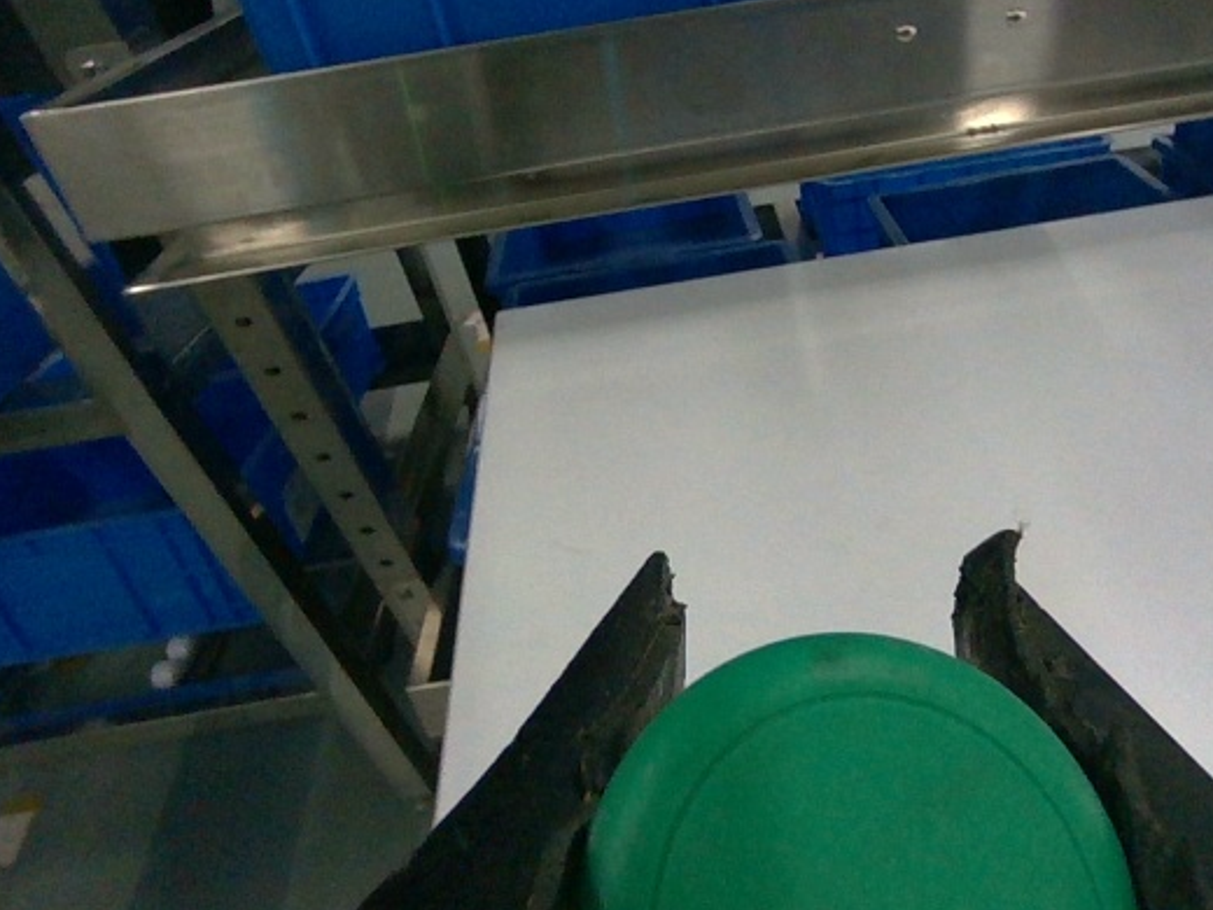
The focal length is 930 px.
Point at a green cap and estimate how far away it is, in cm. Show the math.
Position in the image: (847, 771)
Endpoints: (616, 773), (1081, 773)
Size in pixels = 1081 - 616 = 465 px
Physical size ≈ 3.3 cm
Distance = focal length * physical size / size in pixels = 930 * 3.3 / 465 = 6.6 cm
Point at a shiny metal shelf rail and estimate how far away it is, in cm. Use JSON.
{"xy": [246, 171], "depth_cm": 46.2}
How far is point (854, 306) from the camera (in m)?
0.538
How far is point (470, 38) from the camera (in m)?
0.432
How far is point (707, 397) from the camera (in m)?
0.497
